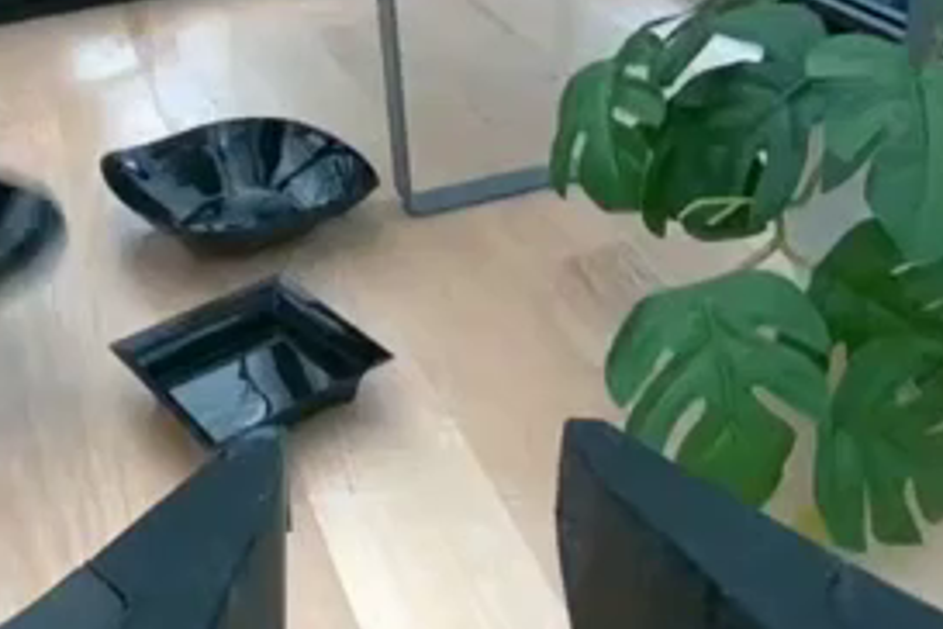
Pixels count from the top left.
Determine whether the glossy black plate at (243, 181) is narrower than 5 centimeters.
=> no
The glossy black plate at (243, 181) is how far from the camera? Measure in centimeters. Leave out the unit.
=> 41.9
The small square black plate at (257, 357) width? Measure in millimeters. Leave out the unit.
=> 60
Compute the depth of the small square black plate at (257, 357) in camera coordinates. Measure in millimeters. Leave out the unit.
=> 337
